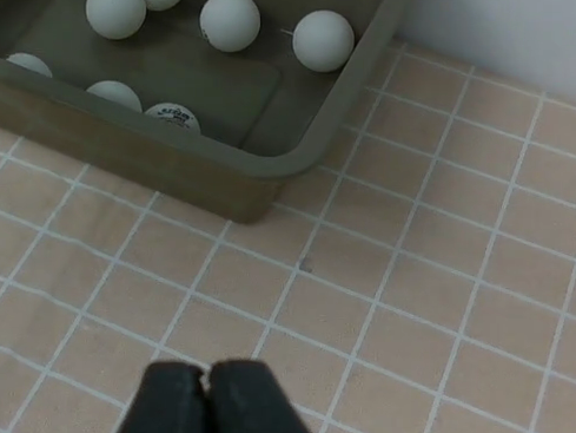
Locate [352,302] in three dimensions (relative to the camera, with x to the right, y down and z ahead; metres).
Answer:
(0.036, 0.048, 0.610)

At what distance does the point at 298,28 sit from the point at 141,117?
0.178m

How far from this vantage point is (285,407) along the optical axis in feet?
0.335

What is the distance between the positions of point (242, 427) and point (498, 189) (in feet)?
1.933

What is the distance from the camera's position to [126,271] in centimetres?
60.5

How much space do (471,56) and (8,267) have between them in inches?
13.51

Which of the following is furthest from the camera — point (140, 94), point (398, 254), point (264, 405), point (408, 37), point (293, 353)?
point (408, 37)

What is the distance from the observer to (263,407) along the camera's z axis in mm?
103

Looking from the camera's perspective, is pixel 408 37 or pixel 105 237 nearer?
pixel 105 237

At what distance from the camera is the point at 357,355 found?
590mm

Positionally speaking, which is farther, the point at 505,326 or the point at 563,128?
the point at 563,128

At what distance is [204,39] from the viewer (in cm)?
72.8

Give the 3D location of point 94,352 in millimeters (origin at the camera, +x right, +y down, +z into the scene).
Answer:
(-104, 73, 572)

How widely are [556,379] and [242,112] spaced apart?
24.9 centimetres

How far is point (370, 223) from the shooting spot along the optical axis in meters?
0.646

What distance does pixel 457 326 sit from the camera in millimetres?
609

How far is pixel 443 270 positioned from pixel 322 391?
109mm

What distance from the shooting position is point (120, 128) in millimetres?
558

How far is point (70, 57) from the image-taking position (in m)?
0.705

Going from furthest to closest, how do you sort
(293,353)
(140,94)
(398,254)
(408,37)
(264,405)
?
(408,37), (140,94), (398,254), (293,353), (264,405)

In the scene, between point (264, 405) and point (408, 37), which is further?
point (408, 37)

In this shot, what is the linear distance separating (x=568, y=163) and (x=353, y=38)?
15.6 centimetres

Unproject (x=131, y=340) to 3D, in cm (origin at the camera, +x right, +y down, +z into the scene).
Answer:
(-8.5, 6.7, 57.9)
